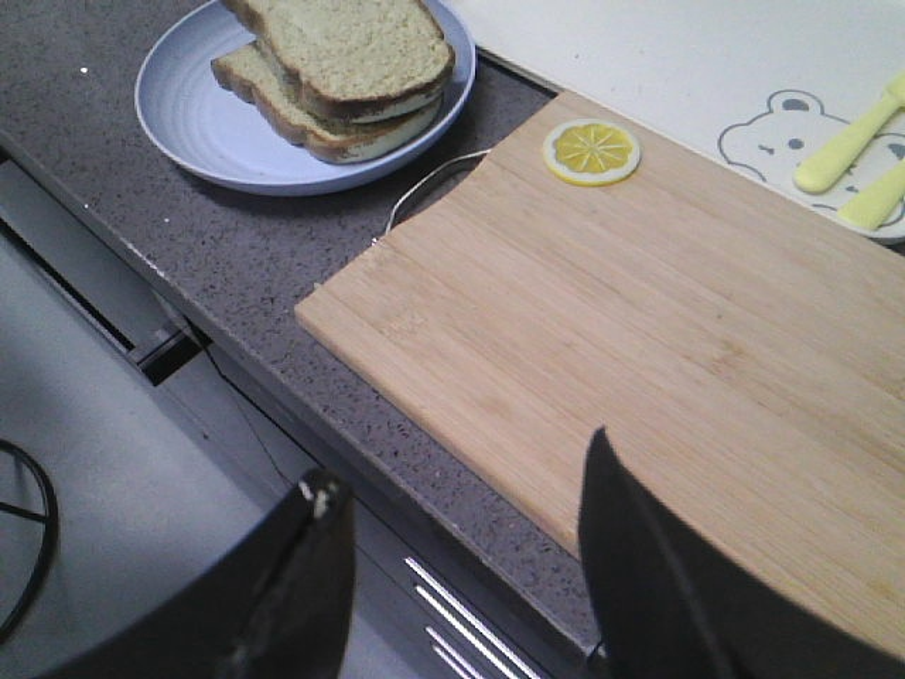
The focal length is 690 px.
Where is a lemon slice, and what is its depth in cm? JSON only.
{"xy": [588, 152], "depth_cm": 42.3}
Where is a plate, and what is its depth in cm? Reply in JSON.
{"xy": [215, 135], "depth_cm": 47.5}
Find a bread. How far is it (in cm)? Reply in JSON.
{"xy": [359, 60], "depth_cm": 43.0}
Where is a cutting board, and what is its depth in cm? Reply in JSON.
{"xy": [676, 307], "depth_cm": 35.8}
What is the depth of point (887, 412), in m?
0.319
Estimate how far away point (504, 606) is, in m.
0.340
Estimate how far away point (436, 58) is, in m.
0.438
